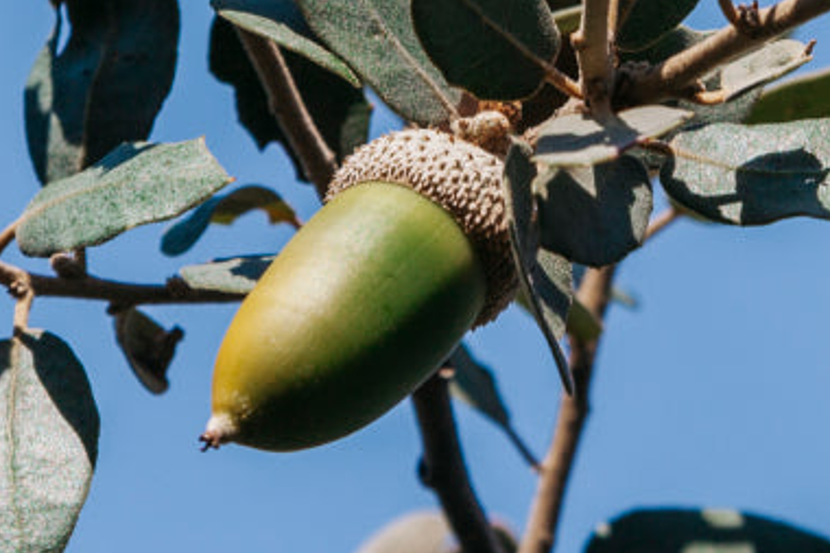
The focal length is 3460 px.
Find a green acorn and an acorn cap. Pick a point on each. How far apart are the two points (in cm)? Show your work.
Green acorn: pixel (365, 293), depth ≈ 25.8 cm
Acorn cap: pixel (448, 193), depth ≈ 26.8 cm
Gap in the image plane ≈ 0.9 cm
Depth gap = 26.8 − 25.8 = 1.0 cm
Distance = √(gap in the image plane² + depth gap²) = √(0.9² + 1.0²) = 1.3 cm
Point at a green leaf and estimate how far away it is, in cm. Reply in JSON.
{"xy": [101, 38], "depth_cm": 29.6}
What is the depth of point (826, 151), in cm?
26.3
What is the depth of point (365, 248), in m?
0.260
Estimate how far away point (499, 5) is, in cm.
26.1
